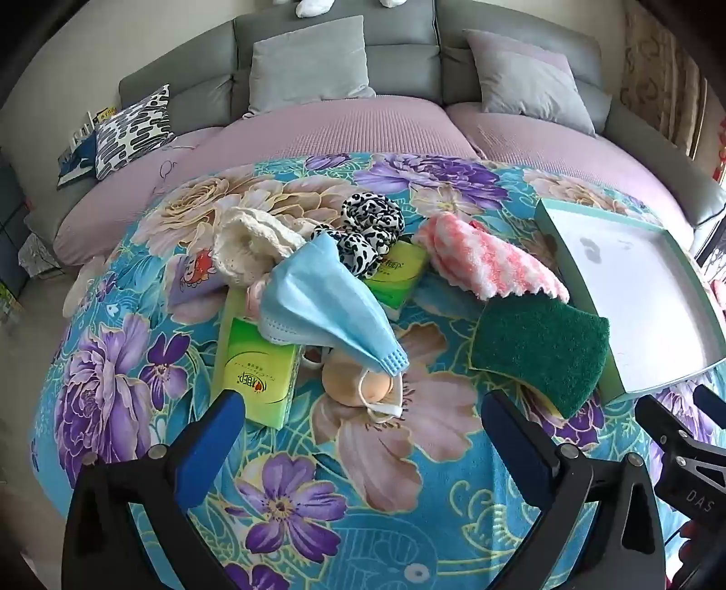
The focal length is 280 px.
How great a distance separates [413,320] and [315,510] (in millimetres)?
154

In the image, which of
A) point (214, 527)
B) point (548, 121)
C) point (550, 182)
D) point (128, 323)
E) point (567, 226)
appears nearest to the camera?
point (214, 527)

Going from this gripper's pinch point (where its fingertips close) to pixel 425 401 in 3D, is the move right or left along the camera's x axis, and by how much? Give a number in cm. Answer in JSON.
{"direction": "right", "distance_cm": 4.3}

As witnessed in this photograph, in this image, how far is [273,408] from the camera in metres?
0.16

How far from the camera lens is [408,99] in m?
0.63

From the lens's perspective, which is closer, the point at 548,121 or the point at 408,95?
the point at 548,121

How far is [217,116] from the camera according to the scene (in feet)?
2.61

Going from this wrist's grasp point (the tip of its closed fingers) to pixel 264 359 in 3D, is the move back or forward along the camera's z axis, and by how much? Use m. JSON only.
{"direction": "forward", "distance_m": 0.031}

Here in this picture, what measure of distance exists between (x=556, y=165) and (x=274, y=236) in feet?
1.82

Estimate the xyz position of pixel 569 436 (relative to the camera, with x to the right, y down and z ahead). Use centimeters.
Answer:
(15.2, 9.1, 14.7)

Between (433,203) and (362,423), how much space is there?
25.0 cm

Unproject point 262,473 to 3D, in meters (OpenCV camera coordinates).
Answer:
(-0.065, 0.106, 0.154)

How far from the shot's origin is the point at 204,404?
18.2 cm

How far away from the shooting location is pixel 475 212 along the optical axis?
287 millimetres

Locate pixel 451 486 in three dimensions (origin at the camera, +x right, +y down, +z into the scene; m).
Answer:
(0.056, 0.107, 0.142)

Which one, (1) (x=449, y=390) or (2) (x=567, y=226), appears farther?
(2) (x=567, y=226)

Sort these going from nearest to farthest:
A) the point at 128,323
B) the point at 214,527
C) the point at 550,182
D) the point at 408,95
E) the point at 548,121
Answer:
1. the point at 214,527
2. the point at 128,323
3. the point at 550,182
4. the point at 548,121
5. the point at 408,95

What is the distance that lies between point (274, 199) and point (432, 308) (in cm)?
24.7

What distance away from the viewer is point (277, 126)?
0.53 m

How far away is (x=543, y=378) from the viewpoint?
0.484 feet

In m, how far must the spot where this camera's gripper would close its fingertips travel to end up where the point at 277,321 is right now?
0.06

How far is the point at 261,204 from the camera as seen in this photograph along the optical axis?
1.051ft

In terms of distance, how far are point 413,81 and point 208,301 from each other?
94.1 cm

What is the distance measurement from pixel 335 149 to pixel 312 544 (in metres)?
0.52

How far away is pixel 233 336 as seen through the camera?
165 mm

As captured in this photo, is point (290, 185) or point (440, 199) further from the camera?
point (290, 185)

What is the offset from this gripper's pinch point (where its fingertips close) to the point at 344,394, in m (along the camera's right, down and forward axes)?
(-0.011, 0.019, 0.047)
